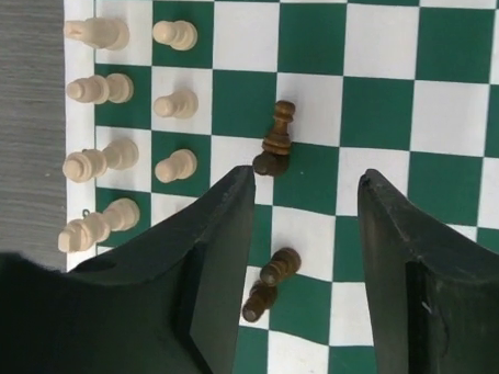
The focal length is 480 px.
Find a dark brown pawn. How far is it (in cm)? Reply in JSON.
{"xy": [284, 263], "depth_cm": 25.5}
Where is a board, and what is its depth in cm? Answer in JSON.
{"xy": [471, 22], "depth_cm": 23.7}
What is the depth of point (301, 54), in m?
0.254
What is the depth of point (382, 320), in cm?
9.8
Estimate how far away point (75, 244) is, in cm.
23.5
